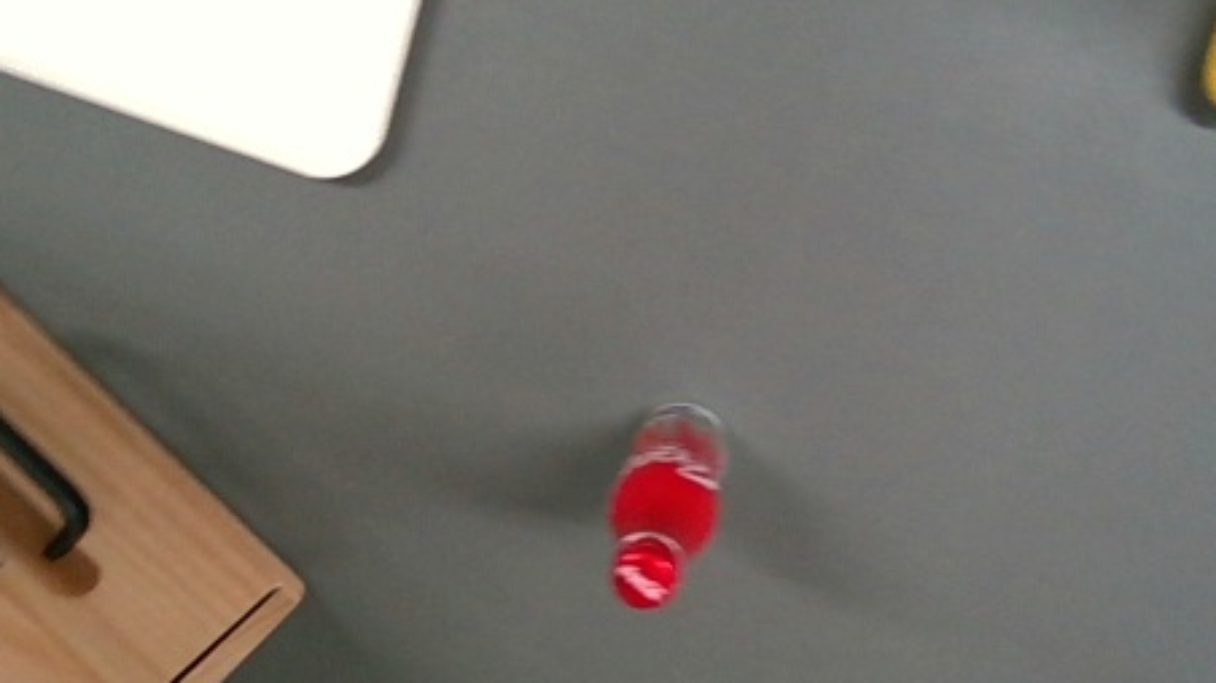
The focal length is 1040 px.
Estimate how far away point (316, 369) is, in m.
0.61
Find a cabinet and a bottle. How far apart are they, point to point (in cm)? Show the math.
Cabinet: at (22, 625), depth: about 46.3 cm
Bottle: at (663, 504), depth: about 48.3 cm
Difference across the image: about 29.3 cm
Depth difference = 48.3 - 46.3 = 2.0 cm
Distance = sqrt(difference across the image^2 + depth difference^2) = sqrt(29.3^2 + 2.0^2) = 29.4 cm
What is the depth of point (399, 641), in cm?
65.6
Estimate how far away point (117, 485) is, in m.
0.57
